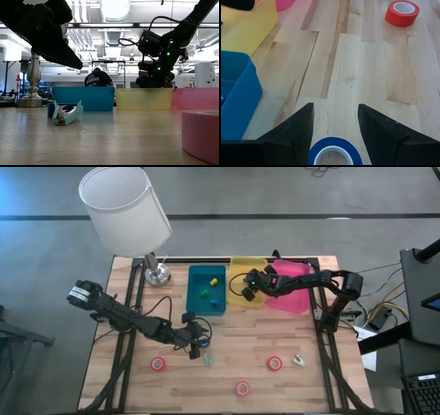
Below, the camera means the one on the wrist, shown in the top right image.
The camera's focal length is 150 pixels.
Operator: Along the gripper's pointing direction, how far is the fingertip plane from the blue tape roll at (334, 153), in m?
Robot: 0.044 meters ahead.
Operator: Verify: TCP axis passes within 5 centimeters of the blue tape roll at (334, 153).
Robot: no
